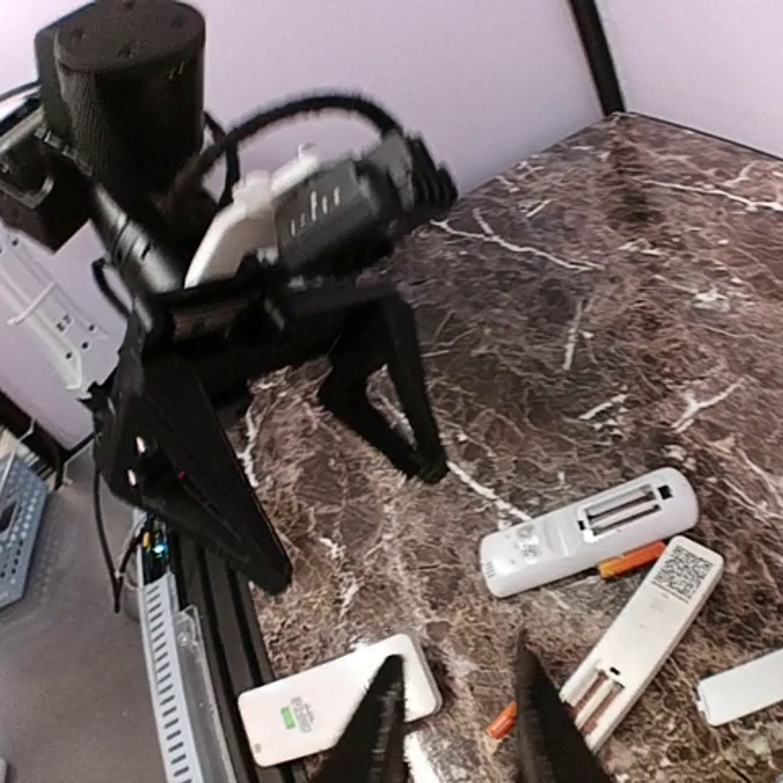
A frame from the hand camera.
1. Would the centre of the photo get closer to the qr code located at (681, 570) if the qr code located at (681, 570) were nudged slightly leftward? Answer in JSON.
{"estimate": "yes"}
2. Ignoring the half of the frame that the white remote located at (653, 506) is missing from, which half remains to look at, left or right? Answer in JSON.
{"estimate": "right"}
